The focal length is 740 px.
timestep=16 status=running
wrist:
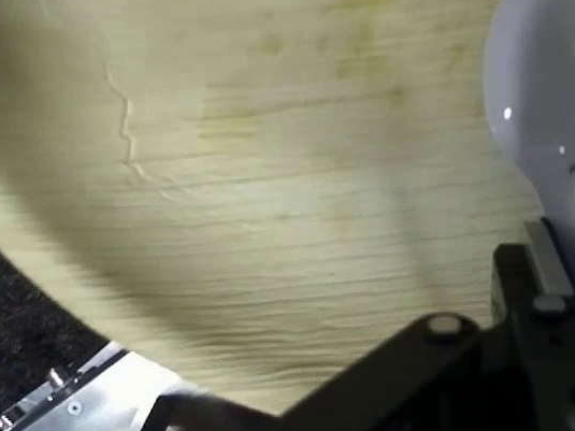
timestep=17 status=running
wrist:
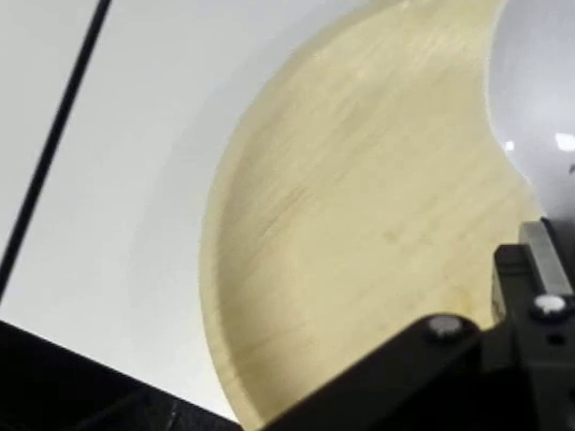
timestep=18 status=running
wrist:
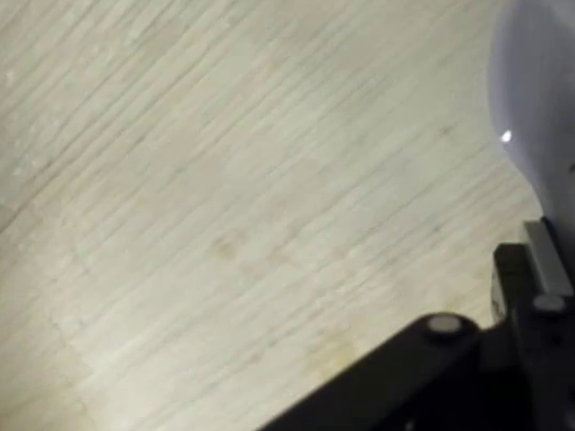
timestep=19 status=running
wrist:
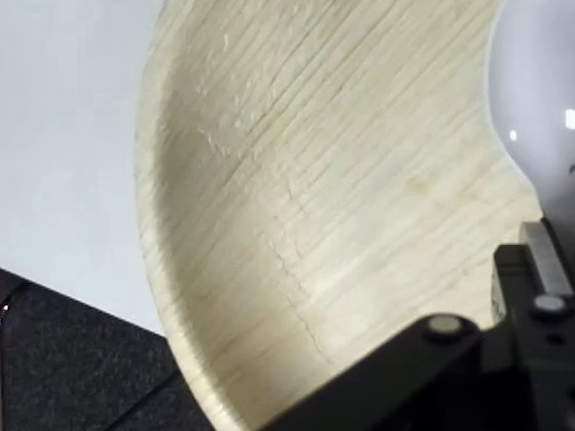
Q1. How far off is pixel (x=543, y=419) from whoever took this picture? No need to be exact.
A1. 9 cm

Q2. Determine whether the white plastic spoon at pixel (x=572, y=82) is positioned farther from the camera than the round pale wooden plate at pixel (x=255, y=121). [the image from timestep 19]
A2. Nope

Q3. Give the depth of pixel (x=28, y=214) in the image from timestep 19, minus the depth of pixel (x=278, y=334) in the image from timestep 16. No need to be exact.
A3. 11 cm

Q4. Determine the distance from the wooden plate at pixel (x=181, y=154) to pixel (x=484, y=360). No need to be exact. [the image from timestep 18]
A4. 12 cm

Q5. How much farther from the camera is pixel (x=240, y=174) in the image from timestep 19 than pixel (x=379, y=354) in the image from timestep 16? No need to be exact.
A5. 13 cm

